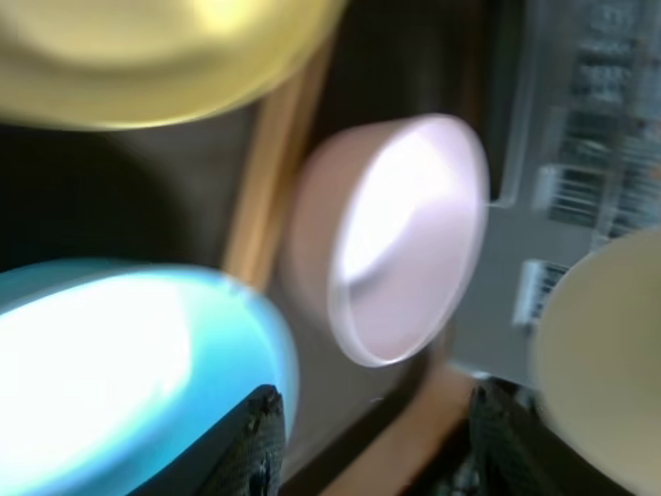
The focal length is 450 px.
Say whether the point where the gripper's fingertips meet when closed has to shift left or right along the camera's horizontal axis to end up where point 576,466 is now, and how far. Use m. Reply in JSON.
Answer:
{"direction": "right", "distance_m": 0.024}

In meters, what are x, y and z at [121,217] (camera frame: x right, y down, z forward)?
(-0.068, -0.010, 0.153)

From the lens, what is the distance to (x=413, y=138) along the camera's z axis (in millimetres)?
202

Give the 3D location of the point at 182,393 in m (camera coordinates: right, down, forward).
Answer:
(-0.056, 0.056, 0.177)

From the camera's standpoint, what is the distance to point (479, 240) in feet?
1.104

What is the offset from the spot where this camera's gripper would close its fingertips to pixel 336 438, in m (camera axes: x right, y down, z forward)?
(-0.004, 0.089, 0.195)

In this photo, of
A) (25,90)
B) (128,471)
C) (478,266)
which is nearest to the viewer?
(25,90)

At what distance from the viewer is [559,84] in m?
0.269

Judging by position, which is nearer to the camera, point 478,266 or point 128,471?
point 128,471

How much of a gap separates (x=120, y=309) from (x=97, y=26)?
0.084 metres

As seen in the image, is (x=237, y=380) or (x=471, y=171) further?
(x=471, y=171)

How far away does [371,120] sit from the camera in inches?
9.05

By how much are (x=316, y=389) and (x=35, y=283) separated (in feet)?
0.593

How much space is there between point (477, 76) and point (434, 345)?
0.197 meters

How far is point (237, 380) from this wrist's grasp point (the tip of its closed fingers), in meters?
0.087

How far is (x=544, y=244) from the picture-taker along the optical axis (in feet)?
1.002

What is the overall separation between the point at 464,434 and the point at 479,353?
0.158 m

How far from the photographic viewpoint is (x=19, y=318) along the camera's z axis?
0.133 metres

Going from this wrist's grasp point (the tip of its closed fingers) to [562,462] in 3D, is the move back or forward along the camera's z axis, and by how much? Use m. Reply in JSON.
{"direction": "back", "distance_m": 0.038}

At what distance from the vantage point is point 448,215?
0.251 m

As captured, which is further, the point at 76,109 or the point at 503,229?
the point at 503,229

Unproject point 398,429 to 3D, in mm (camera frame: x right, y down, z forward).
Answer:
(56, 148, 362)

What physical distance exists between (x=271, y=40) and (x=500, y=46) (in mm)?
201

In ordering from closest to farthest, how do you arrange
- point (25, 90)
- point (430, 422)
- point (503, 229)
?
point (25, 90) → point (503, 229) → point (430, 422)

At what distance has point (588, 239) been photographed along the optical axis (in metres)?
0.286

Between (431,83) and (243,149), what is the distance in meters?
0.136

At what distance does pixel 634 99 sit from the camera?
24.7 centimetres
